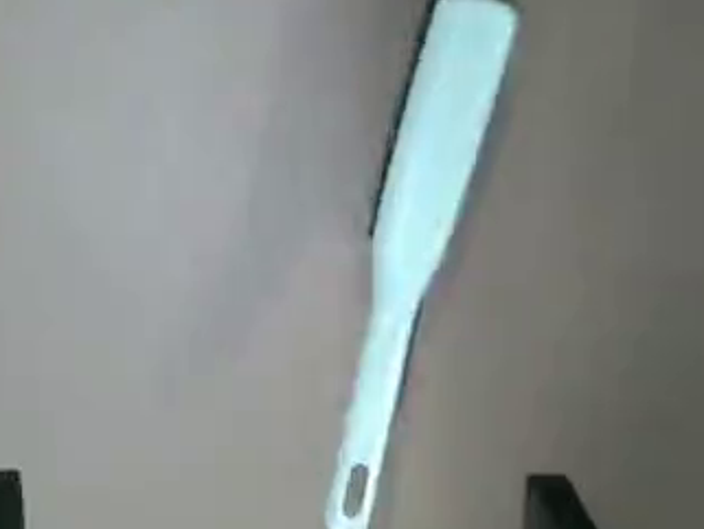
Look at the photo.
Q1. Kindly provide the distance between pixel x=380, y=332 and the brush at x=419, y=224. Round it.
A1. 3 inches

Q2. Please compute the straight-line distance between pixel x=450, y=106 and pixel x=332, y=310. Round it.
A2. 5 inches

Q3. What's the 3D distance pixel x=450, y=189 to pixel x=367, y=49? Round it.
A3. 3 inches

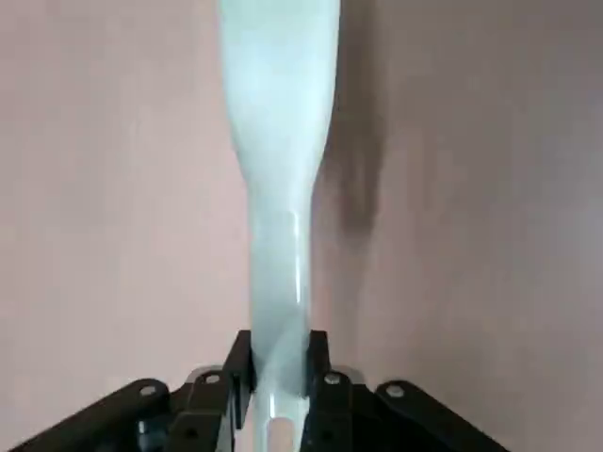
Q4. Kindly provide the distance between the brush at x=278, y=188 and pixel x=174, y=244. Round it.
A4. 6 inches

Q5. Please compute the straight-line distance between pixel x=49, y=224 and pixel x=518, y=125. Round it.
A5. 14 inches

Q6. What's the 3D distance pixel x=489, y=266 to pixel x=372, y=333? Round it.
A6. 4 inches

